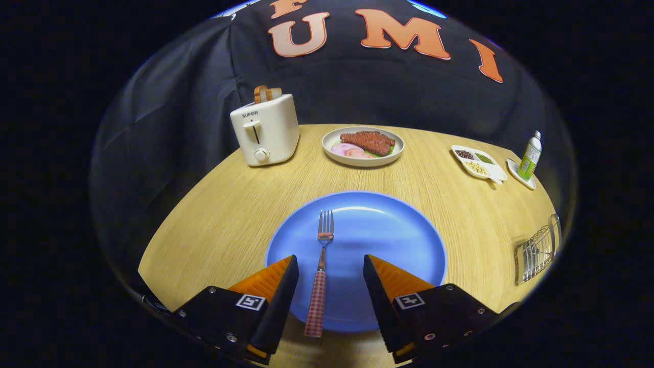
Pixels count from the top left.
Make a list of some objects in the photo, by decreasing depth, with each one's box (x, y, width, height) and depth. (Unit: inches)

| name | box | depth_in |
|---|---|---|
| white bowl | [322, 126, 83, 41] | 17.7 |
| cooked meat | [340, 131, 55, 25] | 15.7 |
| white toaster | [230, 94, 69, 72] | 12.9 |
| bread slice | [266, 88, 16, 13] | 12.7 |
| bread slice | [254, 85, 14, 18] | 12.3 |
| blue plate | [265, 191, 182, 141] | 8.8 |
| fork with checkered handle | [304, 211, 30, 126] | 4.2 |

